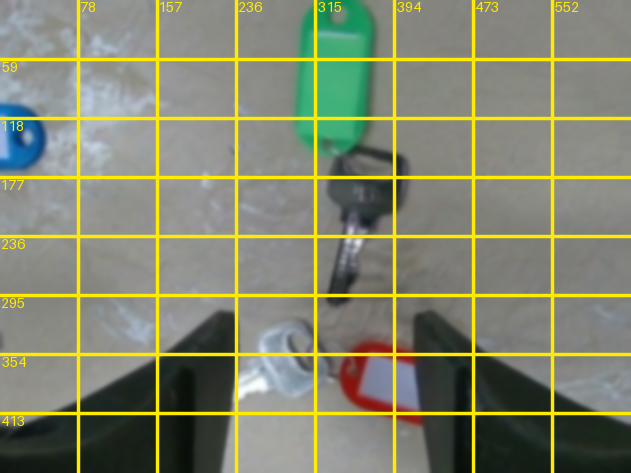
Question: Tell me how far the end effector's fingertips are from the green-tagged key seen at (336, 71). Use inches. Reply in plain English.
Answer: The distance from the fingertips to the green-tagged key seen at (336, 71) is 3.1 in.

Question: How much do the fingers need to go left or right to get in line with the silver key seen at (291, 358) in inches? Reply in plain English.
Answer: The arm's lateral step to align the jaws with the silver key seen at (291, 358) is 0.5 in to the left.

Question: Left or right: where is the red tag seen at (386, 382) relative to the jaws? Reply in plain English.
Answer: To grasp the red tag seen at (386, 382), the jaws have to slide right.

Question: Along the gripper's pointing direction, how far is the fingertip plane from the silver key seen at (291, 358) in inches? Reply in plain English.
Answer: Only counting the approach direction, the silver key seen at (291, 358) is forward of the fingertip plane by 0.5 in.

